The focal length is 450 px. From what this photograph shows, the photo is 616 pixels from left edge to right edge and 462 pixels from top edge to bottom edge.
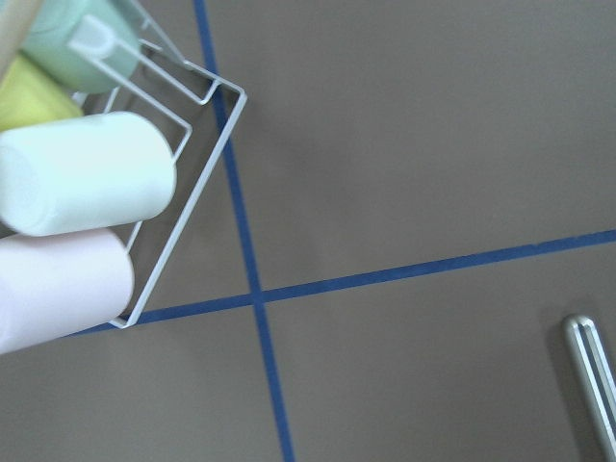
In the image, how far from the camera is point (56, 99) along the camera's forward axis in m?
0.293

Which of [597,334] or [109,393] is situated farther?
[109,393]

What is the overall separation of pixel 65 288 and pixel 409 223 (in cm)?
25.6

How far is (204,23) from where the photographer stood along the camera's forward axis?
390 mm

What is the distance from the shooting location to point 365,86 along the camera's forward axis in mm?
379

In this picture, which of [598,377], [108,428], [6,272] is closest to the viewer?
[6,272]

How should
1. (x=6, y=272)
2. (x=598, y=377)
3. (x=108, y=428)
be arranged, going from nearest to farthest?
(x=6, y=272), (x=598, y=377), (x=108, y=428)

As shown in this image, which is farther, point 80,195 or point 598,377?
point 598,377

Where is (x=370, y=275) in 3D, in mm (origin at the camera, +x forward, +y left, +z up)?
(375, -52, -35)

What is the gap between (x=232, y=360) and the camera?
38.0 centimetres

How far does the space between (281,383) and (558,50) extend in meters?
0.361

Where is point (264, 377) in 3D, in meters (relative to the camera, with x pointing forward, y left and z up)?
(0.378, 0.037, -0.122)

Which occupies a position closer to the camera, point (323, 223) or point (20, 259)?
point (20, 259)

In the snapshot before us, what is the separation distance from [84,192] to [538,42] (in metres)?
0.364

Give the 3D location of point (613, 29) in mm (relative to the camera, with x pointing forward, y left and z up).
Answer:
(367, -252, 169)

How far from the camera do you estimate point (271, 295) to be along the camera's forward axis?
38.0 centimetres

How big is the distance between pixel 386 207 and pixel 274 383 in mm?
175

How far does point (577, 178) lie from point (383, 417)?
252mm

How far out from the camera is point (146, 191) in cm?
28.8

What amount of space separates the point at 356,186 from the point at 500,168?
11.9cm

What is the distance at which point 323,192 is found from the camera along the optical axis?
37.9 cm

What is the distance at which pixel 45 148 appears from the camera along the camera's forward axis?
239 millimetres

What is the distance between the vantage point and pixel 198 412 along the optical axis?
38.1 cm
